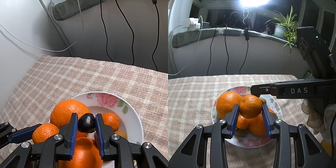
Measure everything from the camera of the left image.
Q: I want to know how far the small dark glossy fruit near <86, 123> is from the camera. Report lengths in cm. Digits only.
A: 11.3
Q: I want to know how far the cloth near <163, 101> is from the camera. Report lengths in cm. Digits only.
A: 16.8
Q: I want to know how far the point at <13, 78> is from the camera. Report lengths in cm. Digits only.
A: 42.5
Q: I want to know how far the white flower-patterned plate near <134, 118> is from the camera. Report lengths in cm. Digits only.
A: 14.8
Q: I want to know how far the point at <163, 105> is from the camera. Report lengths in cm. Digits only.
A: 16.3
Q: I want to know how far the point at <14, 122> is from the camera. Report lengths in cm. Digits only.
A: 28.9
